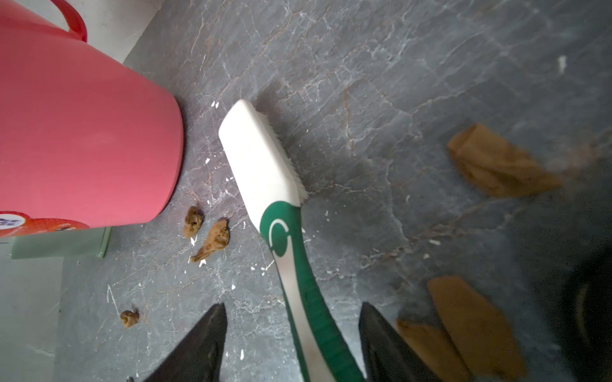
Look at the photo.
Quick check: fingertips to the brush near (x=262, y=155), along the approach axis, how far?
About 6 cm along the axis.
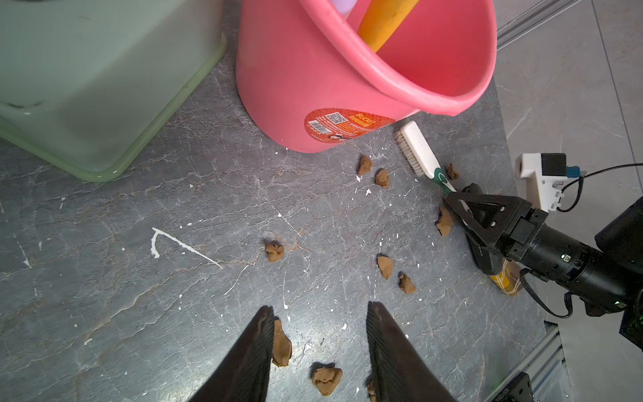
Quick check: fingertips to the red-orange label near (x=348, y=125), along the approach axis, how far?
About 12 cm along the axis.
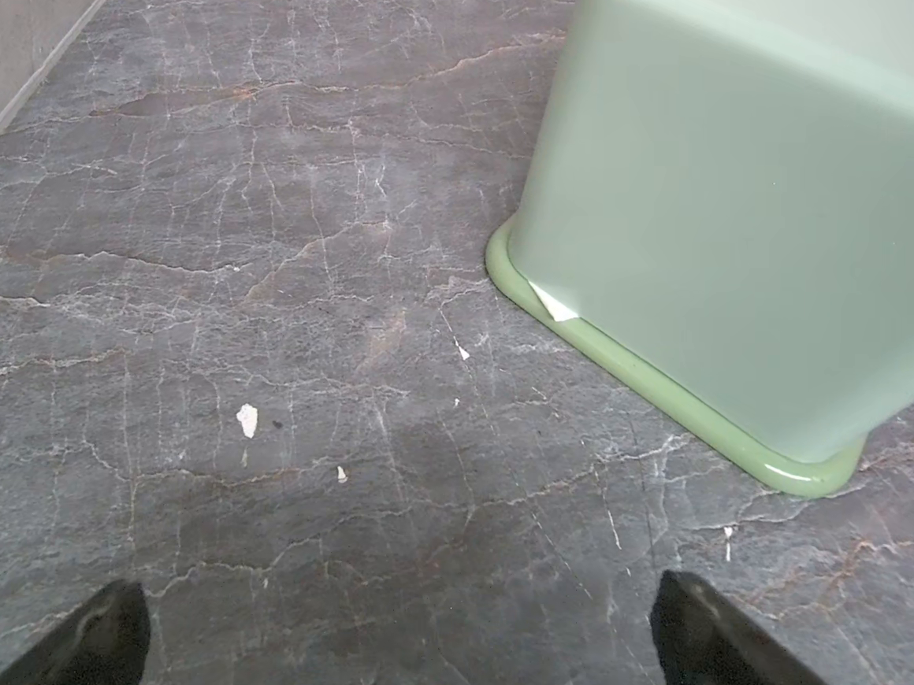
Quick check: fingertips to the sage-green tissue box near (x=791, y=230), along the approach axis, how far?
About 4 cm along the axis.
